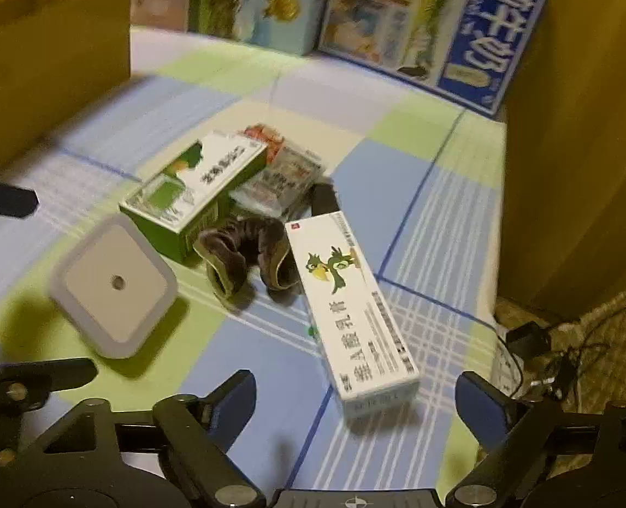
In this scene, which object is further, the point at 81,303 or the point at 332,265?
the point at 332,265

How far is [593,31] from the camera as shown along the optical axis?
43.4 centimetres

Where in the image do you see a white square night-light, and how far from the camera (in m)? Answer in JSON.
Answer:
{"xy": [113, 281], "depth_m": 0.201}

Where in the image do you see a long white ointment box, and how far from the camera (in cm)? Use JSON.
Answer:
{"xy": [357, 311], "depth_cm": 20.3}

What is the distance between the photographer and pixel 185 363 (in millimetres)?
216

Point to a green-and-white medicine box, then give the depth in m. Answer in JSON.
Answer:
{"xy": [197, 189], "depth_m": 0.271}

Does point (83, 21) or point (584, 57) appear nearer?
point (83, 21)

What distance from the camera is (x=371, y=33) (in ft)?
1.67

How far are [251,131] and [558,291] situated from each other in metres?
0.73

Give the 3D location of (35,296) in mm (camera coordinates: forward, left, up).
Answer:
(227, 187, -24)

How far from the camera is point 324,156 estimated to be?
0.37m

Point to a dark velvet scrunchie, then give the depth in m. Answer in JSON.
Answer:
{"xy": [247, 255], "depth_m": 0.253}

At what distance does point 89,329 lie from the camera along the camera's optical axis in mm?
183

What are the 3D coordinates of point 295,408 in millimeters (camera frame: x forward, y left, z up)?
(207, 10, -82)

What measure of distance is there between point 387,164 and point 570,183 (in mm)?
444

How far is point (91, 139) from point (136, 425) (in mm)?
357

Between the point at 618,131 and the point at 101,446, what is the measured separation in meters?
0.74

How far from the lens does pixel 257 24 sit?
1.728 feet

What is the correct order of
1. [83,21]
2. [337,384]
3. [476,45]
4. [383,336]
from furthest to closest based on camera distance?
1. [476,45]
2. [83,21]
3. [383,336]
4. [337,384]

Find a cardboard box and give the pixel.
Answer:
(23,66)

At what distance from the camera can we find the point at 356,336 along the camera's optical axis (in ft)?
0.63

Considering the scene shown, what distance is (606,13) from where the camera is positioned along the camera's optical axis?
40.5 cm
